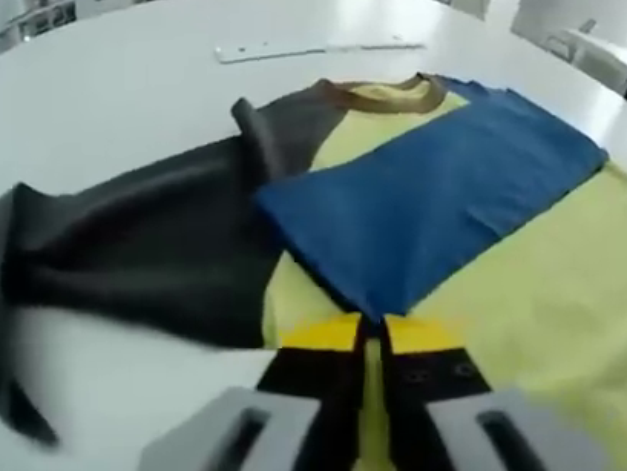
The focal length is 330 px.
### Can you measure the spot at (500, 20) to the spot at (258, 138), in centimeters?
475.4

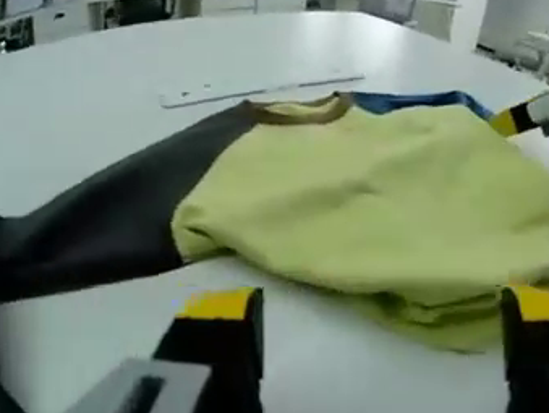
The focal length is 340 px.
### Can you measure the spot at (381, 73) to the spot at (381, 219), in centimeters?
37.7

